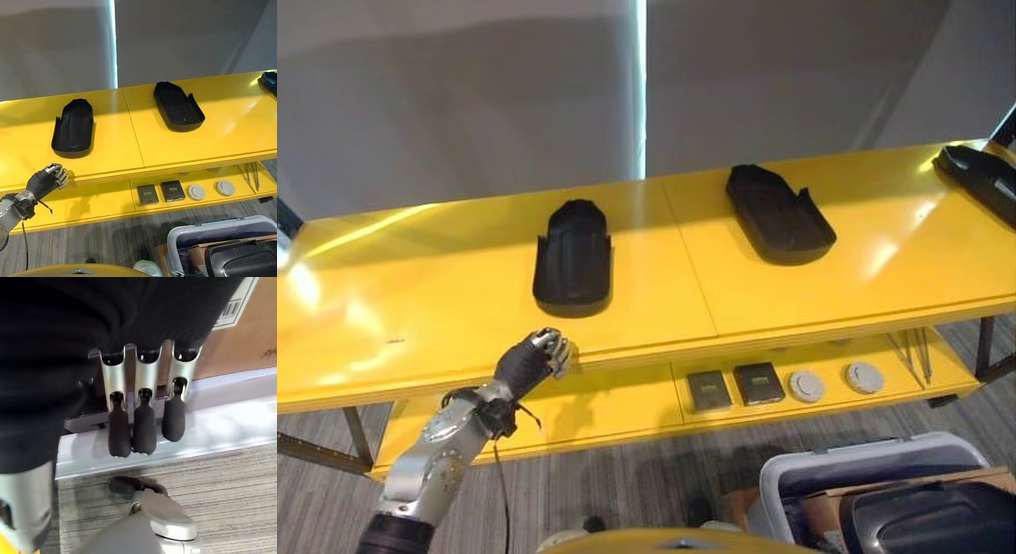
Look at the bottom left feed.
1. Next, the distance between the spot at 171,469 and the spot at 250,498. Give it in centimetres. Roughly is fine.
about 22 centimetres
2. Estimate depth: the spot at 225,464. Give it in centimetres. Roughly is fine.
about 58 centimetres
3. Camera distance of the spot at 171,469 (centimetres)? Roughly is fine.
about 58 centimetres
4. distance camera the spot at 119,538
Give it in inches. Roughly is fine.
about 6 inches
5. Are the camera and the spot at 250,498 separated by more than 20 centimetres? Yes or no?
yes
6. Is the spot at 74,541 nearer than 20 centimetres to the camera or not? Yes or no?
no
